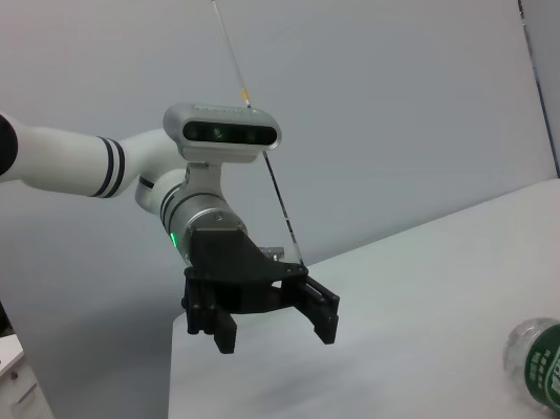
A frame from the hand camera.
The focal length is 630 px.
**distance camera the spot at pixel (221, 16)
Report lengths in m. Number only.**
0.824

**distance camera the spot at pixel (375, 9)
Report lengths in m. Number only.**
0.855

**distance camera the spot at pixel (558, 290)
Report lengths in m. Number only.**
0.625

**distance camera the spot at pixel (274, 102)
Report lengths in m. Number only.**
0.858

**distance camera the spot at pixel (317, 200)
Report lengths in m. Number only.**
0.900

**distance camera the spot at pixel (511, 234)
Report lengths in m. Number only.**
0.795

